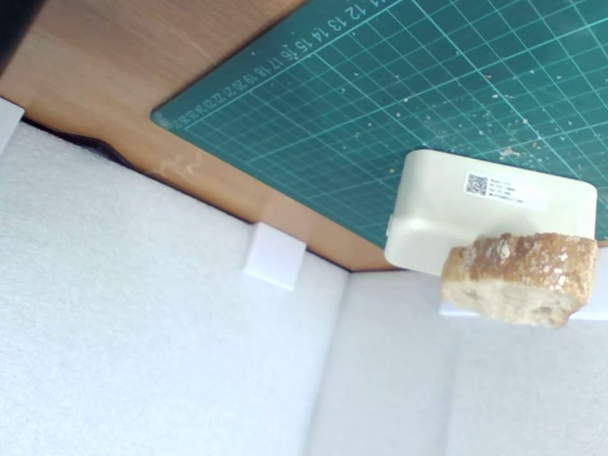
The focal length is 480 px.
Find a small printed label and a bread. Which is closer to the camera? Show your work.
Small printed label: at (484, 186), depth ≈ 34.7 cm
Bread: at (516, 277), depth ≈ 28.0 cm
Comparison: 28.0 < 34.7
Closer to the camera: bread
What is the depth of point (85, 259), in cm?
49.0
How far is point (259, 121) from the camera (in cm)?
37.5
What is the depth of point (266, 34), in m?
0.284
